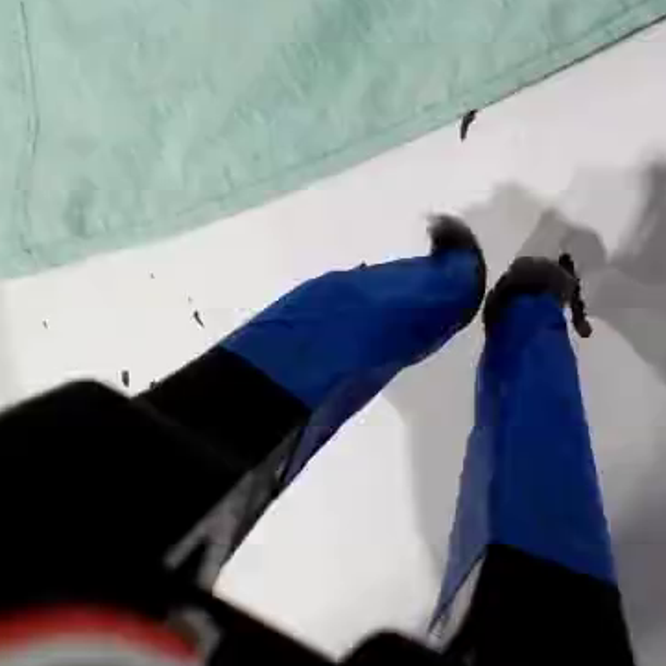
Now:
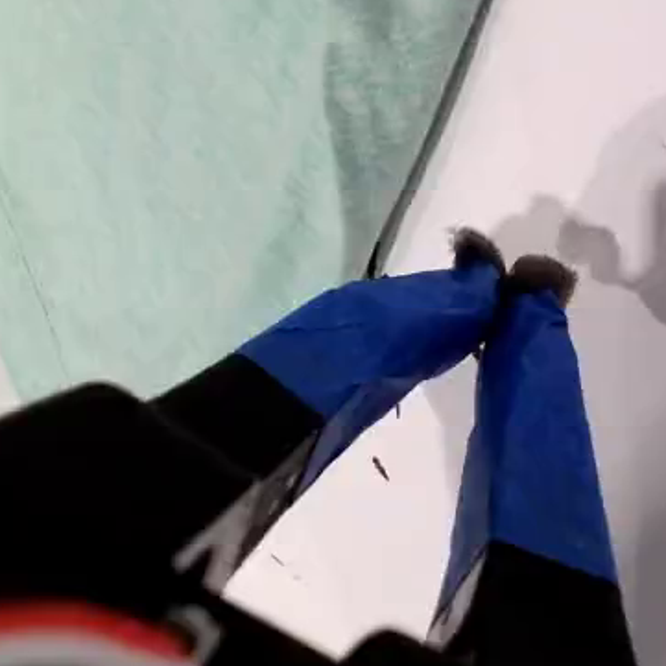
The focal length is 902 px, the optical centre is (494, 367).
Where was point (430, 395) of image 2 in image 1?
hidden
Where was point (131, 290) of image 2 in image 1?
[115, 12]
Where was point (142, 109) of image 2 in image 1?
out of view
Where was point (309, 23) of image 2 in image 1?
out of view
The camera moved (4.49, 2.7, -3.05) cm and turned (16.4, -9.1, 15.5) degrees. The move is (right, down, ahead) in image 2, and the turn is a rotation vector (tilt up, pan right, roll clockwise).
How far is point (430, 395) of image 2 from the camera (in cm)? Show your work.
In image 1: hidden, so can't triangulate
Estimated depth ≈ 22.4 cm
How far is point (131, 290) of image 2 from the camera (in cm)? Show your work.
In image 1: (115, 12)
Lens distortion: small
With the camera's turn undone = (115, 12) rotated by (-16.4, 9.1, -15.5) degrees = (249, 377)
Disparity in x = 249 - 131 = 118 px
Pixels from centre = 249 - 494 = -245 px
Depth = (focal length × move right - pixels from centre × move ahead) / disparity = (902 × 4.49 - (-245) × (-3.05)) / 118 = (4049.98 - 747.25) / 118 = 3302.73 / 118 = 28.0 cm
